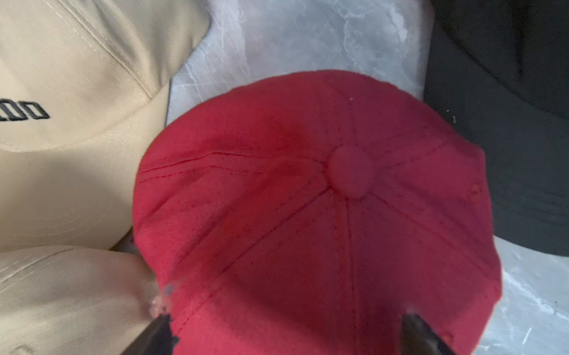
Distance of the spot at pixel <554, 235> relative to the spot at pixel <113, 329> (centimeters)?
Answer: Around 27.2 cm, point to point.
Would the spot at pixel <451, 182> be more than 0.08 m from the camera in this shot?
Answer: Yes.
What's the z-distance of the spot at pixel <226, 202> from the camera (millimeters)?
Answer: Estimated at 117 mm.
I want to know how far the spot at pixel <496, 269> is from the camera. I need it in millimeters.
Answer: Maybe 118 mm.
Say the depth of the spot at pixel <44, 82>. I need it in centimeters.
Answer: It's about 17.0 cm away.
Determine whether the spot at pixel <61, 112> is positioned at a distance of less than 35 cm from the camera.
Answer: Yes.
